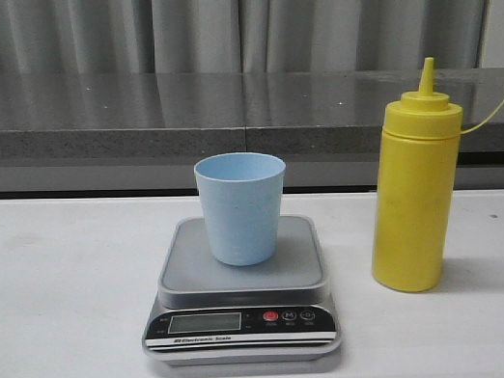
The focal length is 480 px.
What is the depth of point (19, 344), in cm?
37.4
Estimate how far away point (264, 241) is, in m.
0.40
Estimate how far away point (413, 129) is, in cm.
38.0
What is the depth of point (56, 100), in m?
1.26
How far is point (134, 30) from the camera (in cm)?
118.4
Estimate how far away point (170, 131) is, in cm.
62.5
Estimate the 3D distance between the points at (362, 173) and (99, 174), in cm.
36.8
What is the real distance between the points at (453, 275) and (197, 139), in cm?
36.3
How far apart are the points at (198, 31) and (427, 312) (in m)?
1.05
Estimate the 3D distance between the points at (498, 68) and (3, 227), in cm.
114.4
